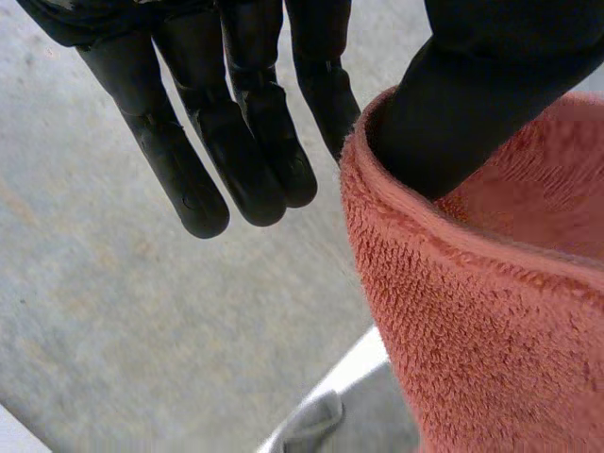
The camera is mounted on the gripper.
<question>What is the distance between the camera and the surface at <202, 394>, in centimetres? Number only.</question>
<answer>66.1</answer>
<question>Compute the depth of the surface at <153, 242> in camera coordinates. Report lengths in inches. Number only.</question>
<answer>25.9</answer>
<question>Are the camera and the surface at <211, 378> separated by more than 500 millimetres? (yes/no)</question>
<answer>Yes</answer>
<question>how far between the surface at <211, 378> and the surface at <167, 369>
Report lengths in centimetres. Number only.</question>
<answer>8.0</answer>
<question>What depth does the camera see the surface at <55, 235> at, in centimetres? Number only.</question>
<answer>62.3</answer>
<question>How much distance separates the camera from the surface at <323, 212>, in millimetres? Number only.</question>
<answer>732</answer>
